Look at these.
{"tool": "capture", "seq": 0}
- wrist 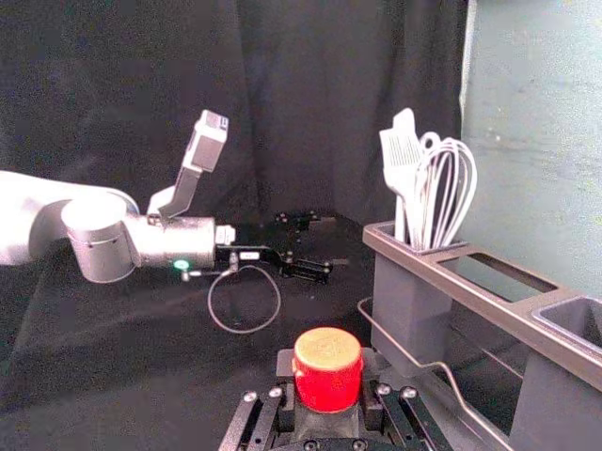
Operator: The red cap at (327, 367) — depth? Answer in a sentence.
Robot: The distance between the lens and the red cap at (327, 367) is 12.4 centimeters.
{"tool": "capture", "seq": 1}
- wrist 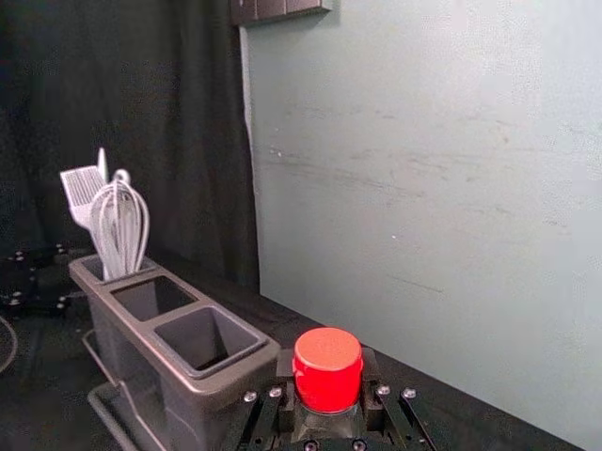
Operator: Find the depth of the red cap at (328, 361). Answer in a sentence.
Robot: The estimated depth of the red cap at (328, 361) from the camera is 12.9 centimeters.
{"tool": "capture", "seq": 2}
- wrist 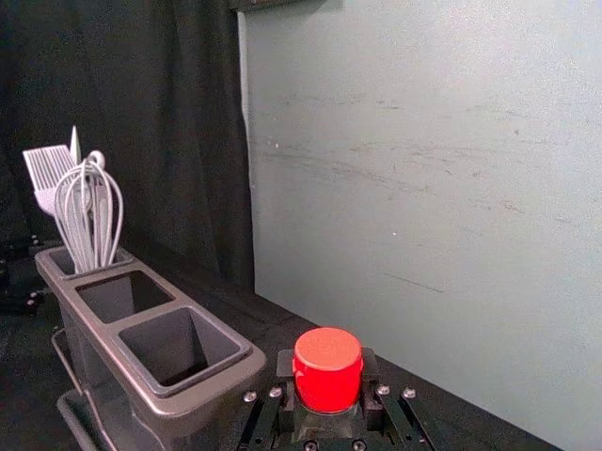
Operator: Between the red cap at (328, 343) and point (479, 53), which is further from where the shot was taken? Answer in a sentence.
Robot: Of point (479, 53) and the red cap at (328, 343), the one with the larger depth is point (479, 53).
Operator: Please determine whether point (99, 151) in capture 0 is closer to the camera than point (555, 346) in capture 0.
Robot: no
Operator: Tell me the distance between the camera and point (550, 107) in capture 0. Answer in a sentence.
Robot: Point (550, 107) in capture 0 appears at a camera distance of 69.3 centimeters.
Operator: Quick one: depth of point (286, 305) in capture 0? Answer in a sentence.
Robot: Point (286, 305) in capture 0 appears at a camera distance of 50.3 centimeters.
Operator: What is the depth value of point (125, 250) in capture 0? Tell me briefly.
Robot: Point (125, 250) in capture 0 sits 38.5 centimeters from the camera.
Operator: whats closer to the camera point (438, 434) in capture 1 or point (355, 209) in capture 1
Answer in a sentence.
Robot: Comparing point (438, 434) in capture 1 with point (355, 209) in capture 1, the nearer to the camera is point (438, 434) in capture 1.
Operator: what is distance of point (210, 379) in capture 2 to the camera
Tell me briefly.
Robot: Point (210, 379) in capture 2 is at a depth of 17.3 centimeters.
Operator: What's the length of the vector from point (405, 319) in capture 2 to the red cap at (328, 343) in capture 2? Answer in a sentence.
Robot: The Euclidean distance from point (405, 319) in capture 2 to the red cap at (328, 343) in capture 2 measures 66.3 centimeters.
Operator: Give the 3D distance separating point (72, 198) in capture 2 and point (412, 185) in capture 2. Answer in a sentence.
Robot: The distance from point (72, 198) in capture 2 to point (412, 185) in capture 2 is 54.8 centimeters.
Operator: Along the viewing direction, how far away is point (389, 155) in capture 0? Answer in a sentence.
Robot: Relative to the camera, point (389, 155) in capture 0 sits at a depth of 29.1 centimeters.
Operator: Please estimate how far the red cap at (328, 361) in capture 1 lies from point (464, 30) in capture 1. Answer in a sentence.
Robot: Taking depth into account, the red cap at (328, 361) in capture 1 and point (464, 30) in capture 1 are 61.9 centimeters apart.
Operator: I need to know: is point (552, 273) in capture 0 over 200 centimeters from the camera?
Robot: no
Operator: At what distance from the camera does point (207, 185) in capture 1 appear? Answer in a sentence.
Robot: From the lens, point (207, 185) in capture 1 is about 95.4 centimeters away.
